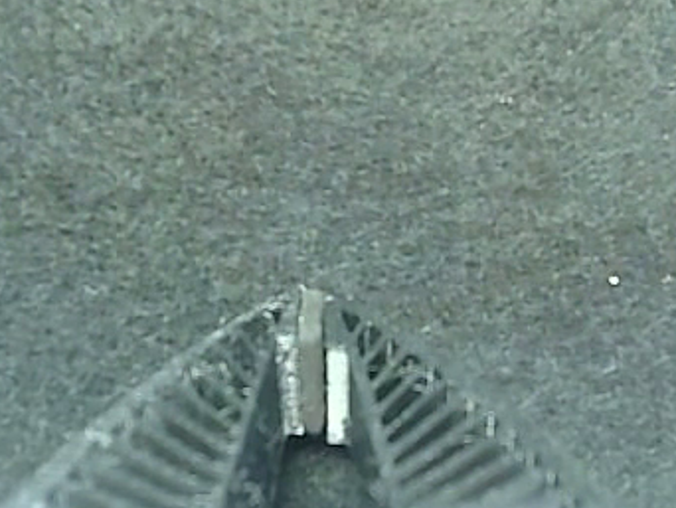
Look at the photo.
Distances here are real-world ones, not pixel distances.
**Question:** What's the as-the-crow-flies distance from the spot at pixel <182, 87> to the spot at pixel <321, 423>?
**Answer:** 0.051 m.

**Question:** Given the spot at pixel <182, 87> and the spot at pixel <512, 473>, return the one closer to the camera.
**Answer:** The spot at pixel <512, 473>.

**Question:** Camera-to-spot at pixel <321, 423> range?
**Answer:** 0.128 m.

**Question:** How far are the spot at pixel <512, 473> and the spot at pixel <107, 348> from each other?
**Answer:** 0.060 m.

